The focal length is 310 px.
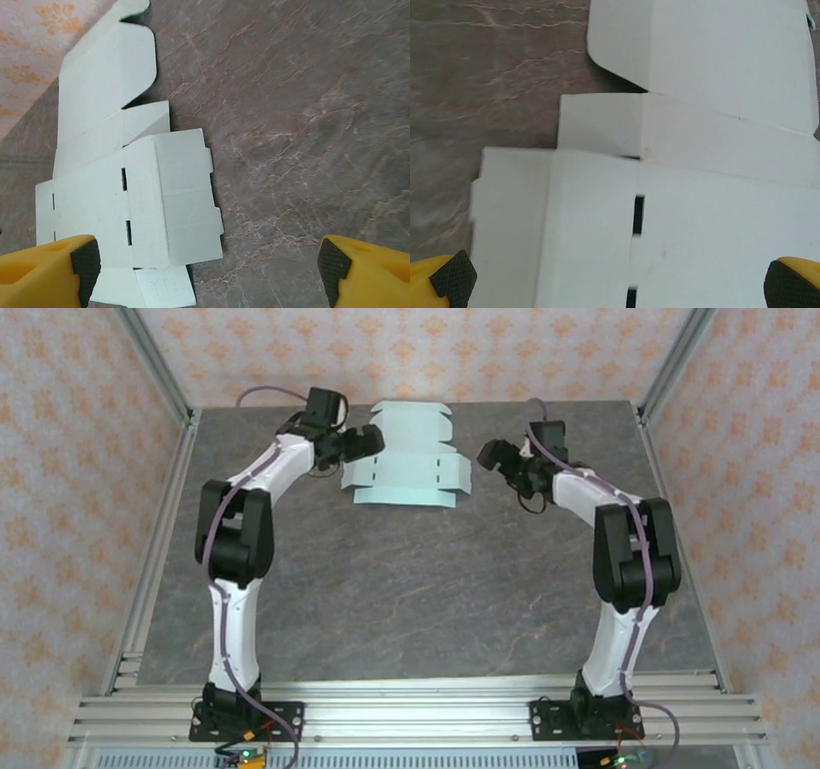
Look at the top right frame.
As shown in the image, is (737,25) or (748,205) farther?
(737,25)

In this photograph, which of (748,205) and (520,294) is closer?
(520,294)

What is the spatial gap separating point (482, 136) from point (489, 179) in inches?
0.93

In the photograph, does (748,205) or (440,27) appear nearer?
(440,27)

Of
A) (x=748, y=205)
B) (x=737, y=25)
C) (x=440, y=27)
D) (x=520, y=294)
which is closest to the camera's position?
(x=520, y=294)

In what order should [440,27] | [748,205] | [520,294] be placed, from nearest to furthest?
1. [520,294]
2. [440,27]
3. [748,205]

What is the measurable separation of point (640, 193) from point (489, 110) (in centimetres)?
8.9

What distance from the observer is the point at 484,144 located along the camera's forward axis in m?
0.155

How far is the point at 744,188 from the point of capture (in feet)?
0.605

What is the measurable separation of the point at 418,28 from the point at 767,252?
22.9 cm

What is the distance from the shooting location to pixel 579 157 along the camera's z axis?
14.2cm

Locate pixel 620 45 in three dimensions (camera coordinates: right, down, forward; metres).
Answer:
(0.003, -0.064, 0.182)

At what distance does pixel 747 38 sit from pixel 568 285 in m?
0.197

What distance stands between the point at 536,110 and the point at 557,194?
5.5cm

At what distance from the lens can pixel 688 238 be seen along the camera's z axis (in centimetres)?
16.5

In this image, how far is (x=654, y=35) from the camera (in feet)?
0.616

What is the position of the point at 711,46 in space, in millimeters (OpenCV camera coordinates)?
(63, -70, 201)

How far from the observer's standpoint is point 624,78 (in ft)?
0.627

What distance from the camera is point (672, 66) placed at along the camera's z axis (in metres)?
0.186

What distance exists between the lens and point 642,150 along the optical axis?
0.529 feet

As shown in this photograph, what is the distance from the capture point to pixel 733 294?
0.569ft

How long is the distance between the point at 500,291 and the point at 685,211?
99mm

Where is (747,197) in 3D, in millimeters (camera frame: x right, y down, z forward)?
(80, 26, 185)
